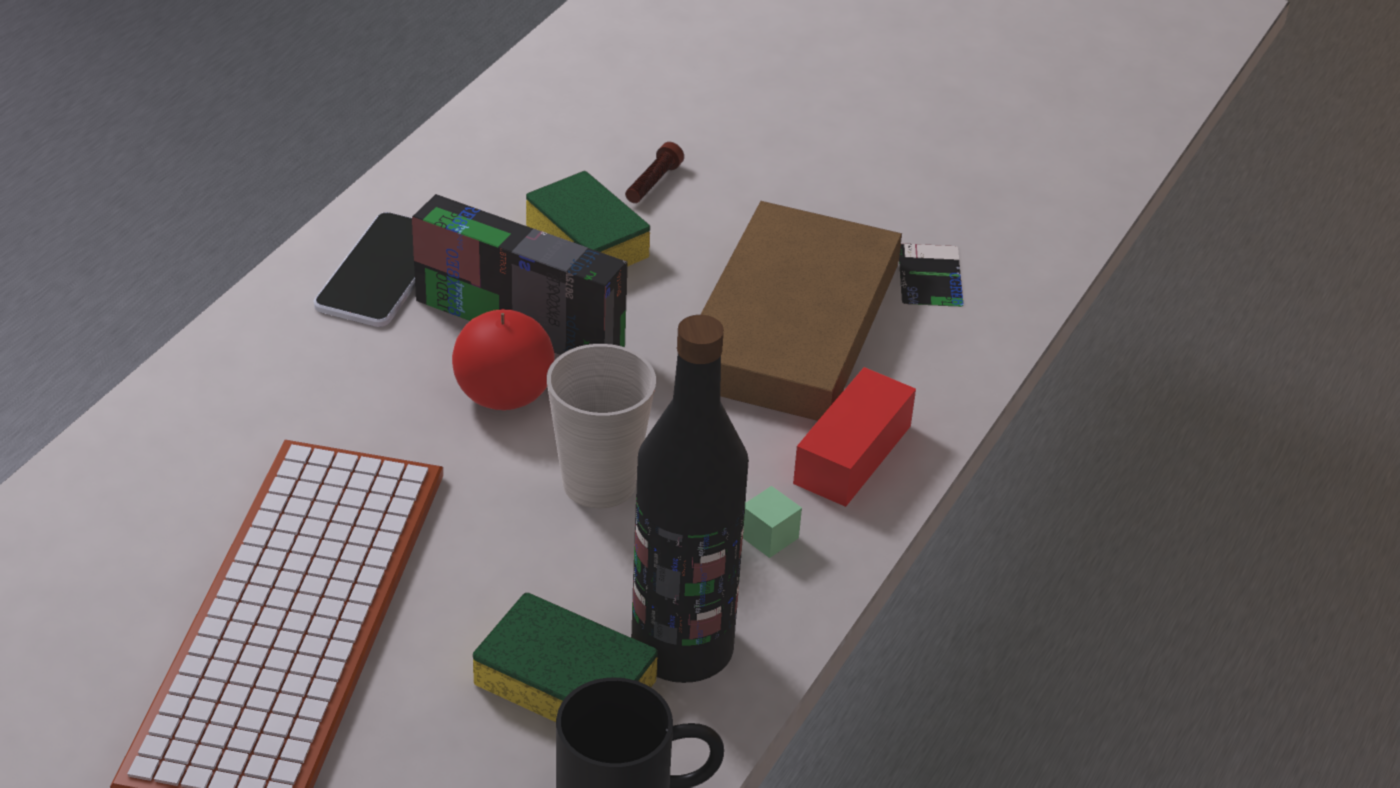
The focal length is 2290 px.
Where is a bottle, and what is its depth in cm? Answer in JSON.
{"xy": [690, 517], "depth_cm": 154.3}
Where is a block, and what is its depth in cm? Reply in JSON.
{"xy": [854, 436], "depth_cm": 180.0}
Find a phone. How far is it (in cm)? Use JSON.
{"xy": [373, 274], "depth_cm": 197.8}
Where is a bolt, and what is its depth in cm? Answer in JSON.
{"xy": [655, 171], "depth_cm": 209.3}
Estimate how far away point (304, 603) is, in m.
1.67
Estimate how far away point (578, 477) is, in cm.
176.3
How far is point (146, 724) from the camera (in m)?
1.58
